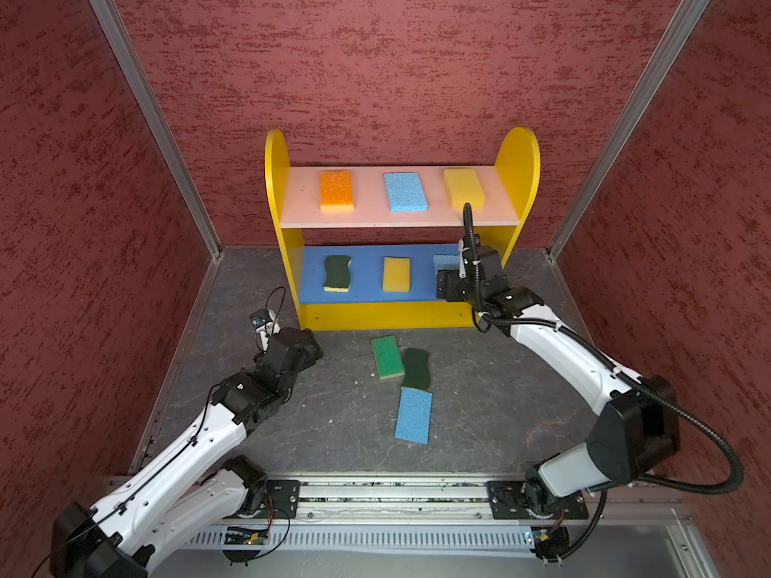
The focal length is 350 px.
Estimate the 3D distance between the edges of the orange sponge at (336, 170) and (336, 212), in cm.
11.6
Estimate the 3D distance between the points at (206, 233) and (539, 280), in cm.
112.1
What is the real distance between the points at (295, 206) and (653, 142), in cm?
85.4
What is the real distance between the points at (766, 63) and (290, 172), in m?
0.89
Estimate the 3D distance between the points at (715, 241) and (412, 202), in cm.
59.2
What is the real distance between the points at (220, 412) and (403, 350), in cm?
56.2
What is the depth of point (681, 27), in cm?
73.6
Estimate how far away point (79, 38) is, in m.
0.69
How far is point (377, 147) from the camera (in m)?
0.97
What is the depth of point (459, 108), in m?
0.88
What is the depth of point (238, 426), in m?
0.51
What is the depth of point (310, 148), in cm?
97.3
